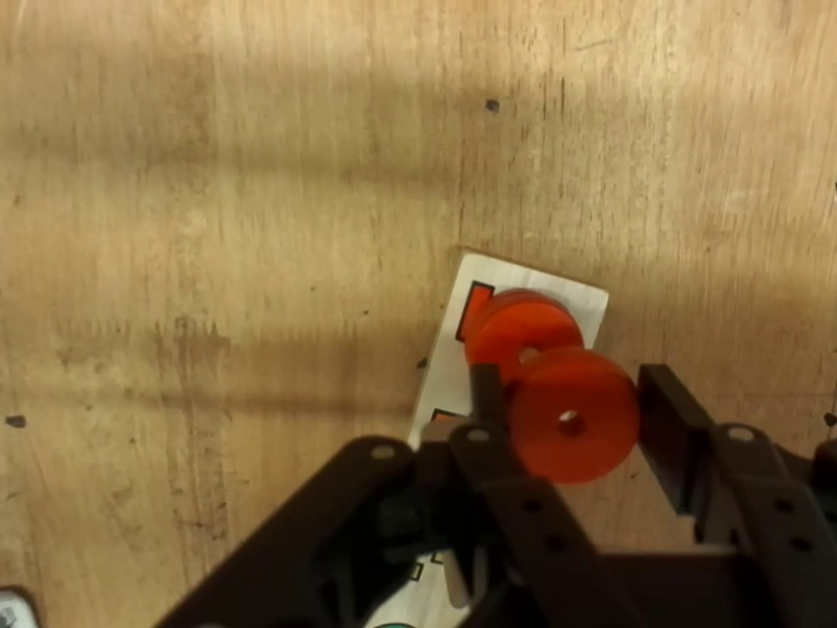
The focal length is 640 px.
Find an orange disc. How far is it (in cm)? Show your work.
Location: (571, 391)
Edge pixels: (572, 348), (576, 482)
Size in the image = sqrt((576 - 572)**2 + (482 - 348)**2) = 134 px
Physical size ~ 3.4 cm
Distance from the camera = focal length * physical size / size in the image = 640 * 3.4 / 134 = 16.2 cm
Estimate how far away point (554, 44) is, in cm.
21.1
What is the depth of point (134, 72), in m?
0.201
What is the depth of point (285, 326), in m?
0.224
